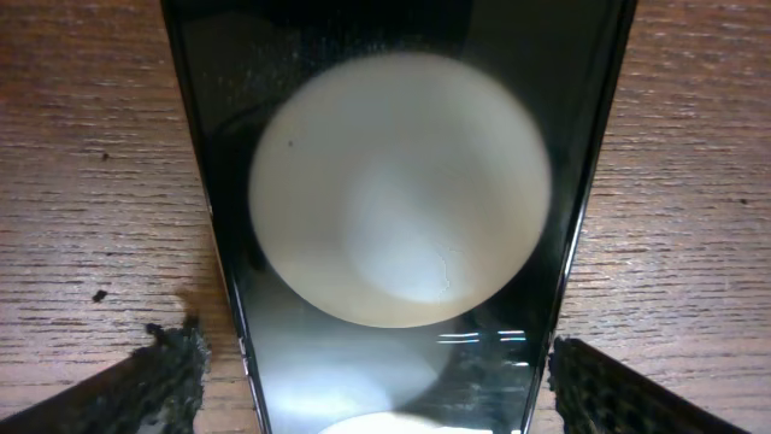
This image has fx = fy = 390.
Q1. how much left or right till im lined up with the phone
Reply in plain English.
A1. Should be 17 millimetres right.

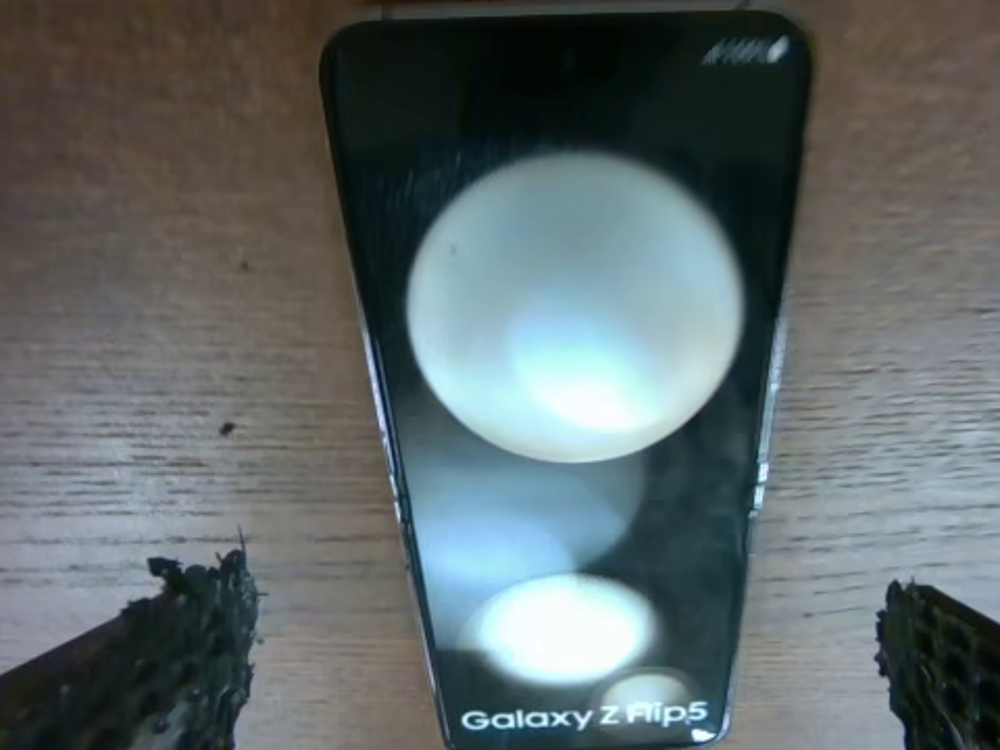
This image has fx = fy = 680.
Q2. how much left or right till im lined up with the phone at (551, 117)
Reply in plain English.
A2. Should be 4 millimetres left.

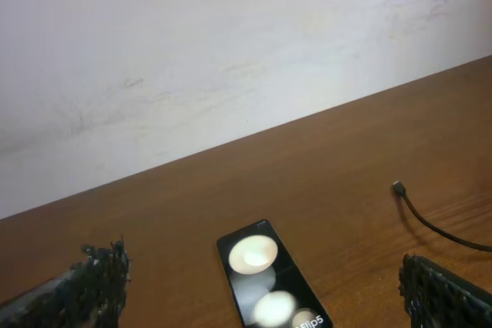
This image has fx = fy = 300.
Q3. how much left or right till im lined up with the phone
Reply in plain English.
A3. Should be 5 millimetres right.

